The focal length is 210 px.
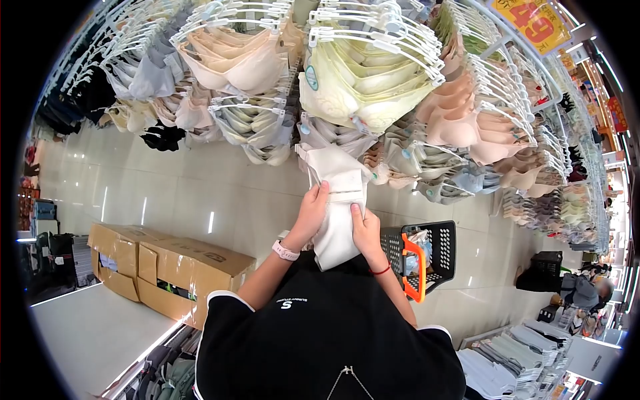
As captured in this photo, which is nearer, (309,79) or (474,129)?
(309,79)

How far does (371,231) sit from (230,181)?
4.279 ft

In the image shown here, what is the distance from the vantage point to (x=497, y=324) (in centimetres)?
175.8

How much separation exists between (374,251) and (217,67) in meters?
0.560

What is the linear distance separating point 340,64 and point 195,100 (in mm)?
655

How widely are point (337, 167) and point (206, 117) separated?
28.77 inches

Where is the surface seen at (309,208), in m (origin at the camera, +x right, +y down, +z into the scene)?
(-0.045, -0.010, 0.389)

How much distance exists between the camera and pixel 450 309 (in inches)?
66.44

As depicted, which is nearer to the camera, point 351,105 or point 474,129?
point 351,105

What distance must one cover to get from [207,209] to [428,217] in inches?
71.01

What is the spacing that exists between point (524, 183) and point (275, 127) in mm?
993

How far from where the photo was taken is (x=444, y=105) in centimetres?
46.8

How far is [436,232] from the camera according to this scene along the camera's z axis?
1276 mm

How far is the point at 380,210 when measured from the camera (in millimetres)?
1620

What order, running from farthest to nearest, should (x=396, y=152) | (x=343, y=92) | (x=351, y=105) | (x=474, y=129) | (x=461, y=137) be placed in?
(x=396, y=152) > (x=461, y=137) > (x=474, y=129) > (x=351, y=105) > (x=343, y=92)

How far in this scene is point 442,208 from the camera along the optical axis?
1772 millimetres

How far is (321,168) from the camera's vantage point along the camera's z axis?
41.6cm

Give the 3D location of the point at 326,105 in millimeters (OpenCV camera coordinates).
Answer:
(-14, -225, 385)

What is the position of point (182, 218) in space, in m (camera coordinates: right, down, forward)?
(-1.154, 0.035, 1.267)

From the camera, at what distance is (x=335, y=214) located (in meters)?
0.402

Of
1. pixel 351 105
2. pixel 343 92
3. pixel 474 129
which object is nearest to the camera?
pixel 343 92

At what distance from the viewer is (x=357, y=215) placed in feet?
1.342
